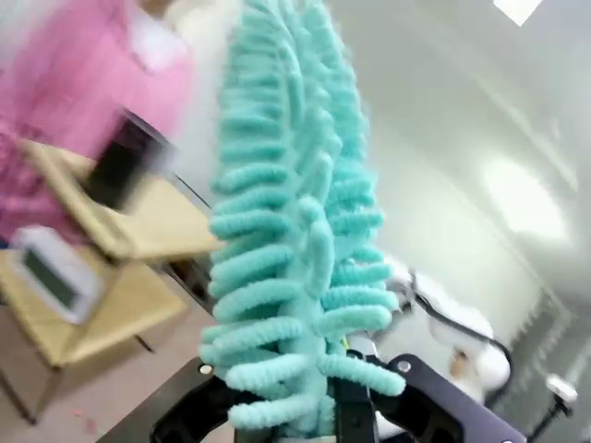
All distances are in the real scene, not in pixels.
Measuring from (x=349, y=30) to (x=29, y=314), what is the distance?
82.93 inches

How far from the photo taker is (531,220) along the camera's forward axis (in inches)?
74.05

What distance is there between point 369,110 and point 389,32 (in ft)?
2.40

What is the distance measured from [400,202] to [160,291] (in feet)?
6.53

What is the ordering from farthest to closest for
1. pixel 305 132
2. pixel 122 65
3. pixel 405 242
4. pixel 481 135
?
pixel 405 242, pixel 481 135, pixel 122 65, pixel 305 132

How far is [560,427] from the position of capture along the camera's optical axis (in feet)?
5.00

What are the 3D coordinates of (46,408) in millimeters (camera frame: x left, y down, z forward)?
(390, 260, 353)

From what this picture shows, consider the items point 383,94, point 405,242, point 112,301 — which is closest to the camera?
point 112,301

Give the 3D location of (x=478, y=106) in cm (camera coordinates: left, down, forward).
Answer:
(-98.4, -73.6, 158.3)

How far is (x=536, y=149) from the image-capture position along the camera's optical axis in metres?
1.48

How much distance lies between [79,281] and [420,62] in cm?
191.5

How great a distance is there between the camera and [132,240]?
329 millimetres

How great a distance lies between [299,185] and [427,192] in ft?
7.94

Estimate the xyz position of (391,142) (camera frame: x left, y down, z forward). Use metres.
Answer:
(-0.649, -0.701, 2.312)

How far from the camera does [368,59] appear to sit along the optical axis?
188.6 cm

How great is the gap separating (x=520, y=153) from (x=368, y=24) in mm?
1149

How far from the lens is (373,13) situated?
1543 mm

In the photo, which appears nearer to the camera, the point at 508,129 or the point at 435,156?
the point at 508,129

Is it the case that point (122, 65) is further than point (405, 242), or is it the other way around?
point (405, 242)

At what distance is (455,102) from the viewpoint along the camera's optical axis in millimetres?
1693

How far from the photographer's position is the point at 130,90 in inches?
25.07

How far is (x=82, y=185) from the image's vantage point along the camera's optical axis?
1.093 ft

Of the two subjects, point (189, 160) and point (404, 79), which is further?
point (189, 160)
